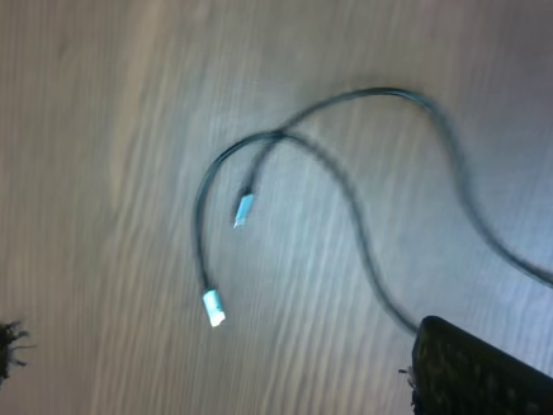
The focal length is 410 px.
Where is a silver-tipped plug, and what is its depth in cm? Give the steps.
Location: (213, 306)
Opposite edges: (208, 290), (219, 324)
Size in the image = sqrt((219 - 208)**2 + (324 - 290)**2) = 36 px
True size ~ 3.2 cm
Distance = focal length * true size / size in the image = 410 * 3.2 / 36 = 36.4 cm
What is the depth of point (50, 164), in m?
0.377
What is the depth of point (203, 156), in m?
0.334
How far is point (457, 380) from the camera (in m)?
0.079
